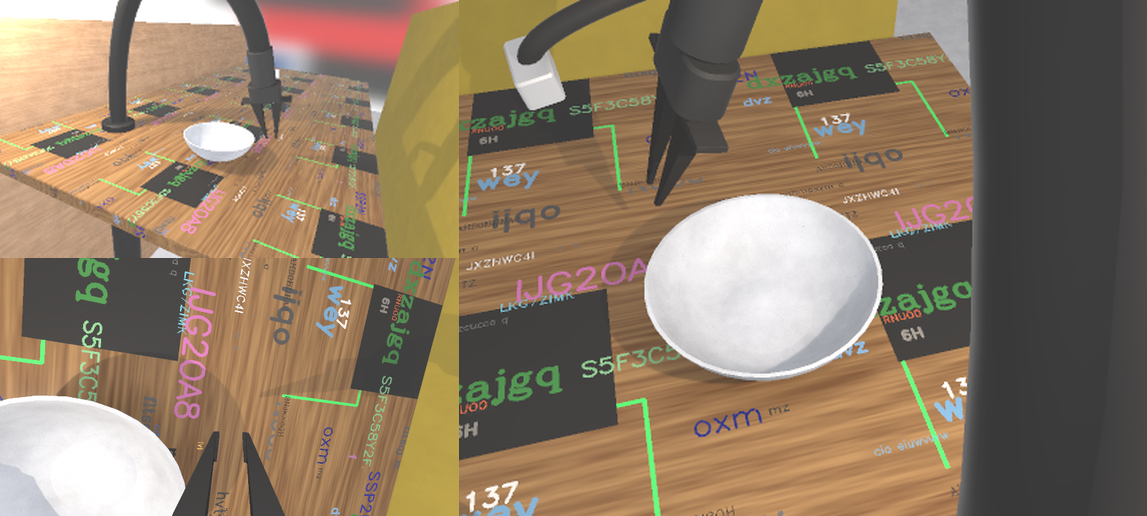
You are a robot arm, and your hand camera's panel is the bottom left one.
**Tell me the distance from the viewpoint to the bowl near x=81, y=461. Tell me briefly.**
The camera is separated from the bowl near x=81, y=461 by 6.5 in.

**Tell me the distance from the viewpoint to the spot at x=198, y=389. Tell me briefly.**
The camera is separated from the spot at x=198, y=389 by 7.1 in.

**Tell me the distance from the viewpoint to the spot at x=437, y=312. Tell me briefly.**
The camera is separated from the spot at x=437, y=312 by 8.9 in.

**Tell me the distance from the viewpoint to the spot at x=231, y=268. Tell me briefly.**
The camera is separated from the spot at x=231, y=268 by 6.8 in.

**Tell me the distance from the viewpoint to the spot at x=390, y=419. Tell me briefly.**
The camera is separated from the spot at x=390, y=419 by 9.2 in.

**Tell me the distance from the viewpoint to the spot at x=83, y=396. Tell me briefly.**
The camera is separated from the spot at x=83, y=396 by 6.4 in.

